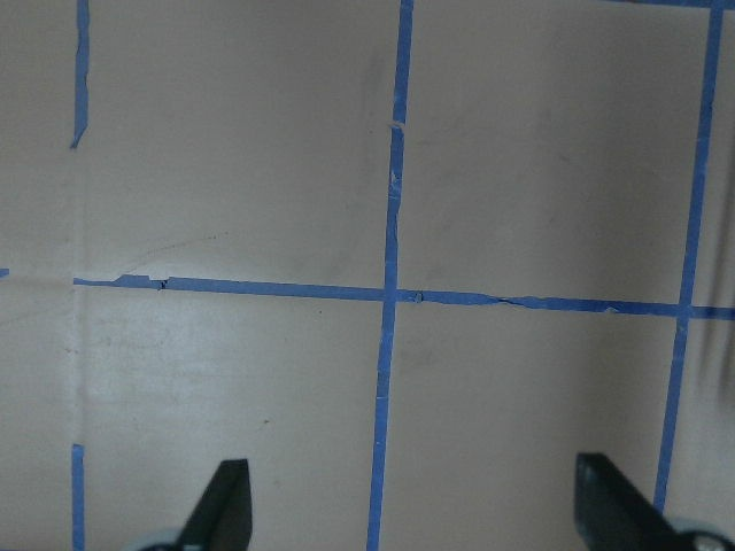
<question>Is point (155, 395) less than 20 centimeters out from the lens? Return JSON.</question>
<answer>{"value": false}</answer>
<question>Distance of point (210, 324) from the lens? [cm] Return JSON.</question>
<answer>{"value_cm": 42.1}</answer>
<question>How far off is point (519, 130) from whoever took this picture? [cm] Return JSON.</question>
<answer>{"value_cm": 40.8}</answer>
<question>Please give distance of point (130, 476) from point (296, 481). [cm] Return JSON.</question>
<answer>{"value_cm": 13.6}</answer>
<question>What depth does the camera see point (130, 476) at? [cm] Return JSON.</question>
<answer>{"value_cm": 43.4}</answer>
